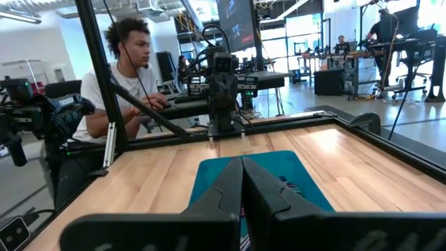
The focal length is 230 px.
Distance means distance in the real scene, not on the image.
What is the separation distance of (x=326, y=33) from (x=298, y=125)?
5052 mm

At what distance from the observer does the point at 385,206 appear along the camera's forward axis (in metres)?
0.358

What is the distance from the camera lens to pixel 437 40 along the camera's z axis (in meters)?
3.330

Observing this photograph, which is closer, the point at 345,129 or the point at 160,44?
the point at 345,129

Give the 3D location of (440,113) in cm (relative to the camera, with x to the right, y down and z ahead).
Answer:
(295.6, -18.8, 301.4)

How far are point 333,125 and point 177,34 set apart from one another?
5.033m

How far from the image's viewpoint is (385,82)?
3.940 meters

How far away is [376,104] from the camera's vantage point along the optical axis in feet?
11.777

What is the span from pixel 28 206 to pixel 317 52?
17.604 feet

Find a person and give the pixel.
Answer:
(129, 77)

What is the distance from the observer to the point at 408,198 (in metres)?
0.370

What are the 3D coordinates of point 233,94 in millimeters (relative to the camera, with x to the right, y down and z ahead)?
(30, -85, 587)

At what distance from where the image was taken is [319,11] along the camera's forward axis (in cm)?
483.5

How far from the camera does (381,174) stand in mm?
444

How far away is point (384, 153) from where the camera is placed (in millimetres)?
516

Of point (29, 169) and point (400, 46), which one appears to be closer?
point (29, 169)

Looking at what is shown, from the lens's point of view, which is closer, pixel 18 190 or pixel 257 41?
pixel 257 41

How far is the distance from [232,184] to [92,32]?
30.68 inches
